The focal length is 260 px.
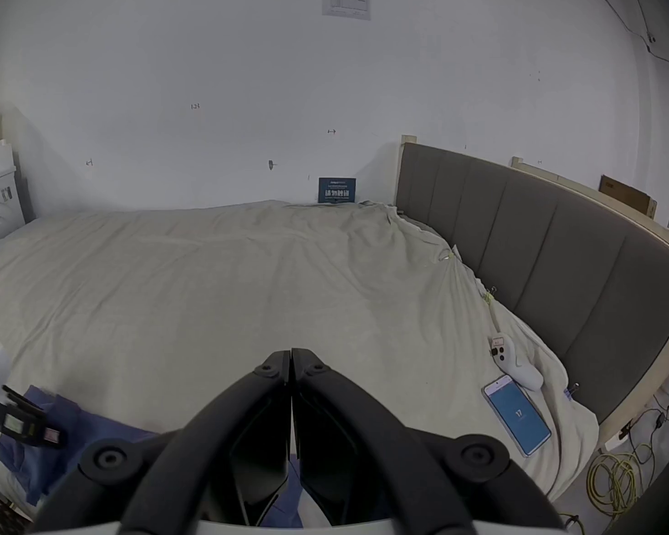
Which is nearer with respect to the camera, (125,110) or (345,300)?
(345,300)

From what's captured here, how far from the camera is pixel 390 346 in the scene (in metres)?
0.451

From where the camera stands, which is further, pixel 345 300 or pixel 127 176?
pixel 127 176

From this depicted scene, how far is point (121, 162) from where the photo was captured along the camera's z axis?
2.897 ft

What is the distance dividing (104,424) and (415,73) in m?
1.541

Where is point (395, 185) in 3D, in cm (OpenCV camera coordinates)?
(31.5, -40.0, 123.0)

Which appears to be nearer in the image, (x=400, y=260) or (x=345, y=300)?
(x=345, y=300)

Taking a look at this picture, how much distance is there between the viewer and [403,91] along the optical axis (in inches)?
39.35

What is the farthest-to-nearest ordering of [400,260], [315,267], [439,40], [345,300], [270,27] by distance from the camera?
1. [439,40]
2. [270,27]
3. [400,260]
4. [315,267]
5. [345,300]

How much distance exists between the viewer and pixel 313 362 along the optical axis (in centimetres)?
9.6

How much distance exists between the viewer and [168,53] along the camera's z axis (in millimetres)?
690

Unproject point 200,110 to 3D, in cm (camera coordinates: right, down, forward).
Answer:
(-56.4, -67.7, 87.0)

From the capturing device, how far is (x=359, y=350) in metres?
0.442

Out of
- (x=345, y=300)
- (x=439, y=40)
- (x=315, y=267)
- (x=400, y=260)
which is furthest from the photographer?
(x=439, y=40)

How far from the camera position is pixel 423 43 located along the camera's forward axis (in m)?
0.880

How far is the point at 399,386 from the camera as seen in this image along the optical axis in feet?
1.262

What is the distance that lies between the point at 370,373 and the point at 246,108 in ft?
3.543

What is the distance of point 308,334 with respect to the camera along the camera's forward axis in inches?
18.23

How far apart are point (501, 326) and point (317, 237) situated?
1.830ft

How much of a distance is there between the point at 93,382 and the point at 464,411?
1.969ft

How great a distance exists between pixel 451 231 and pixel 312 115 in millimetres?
755

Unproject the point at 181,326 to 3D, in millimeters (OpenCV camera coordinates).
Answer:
(-288, 121, 432)

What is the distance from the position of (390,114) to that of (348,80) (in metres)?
0.253
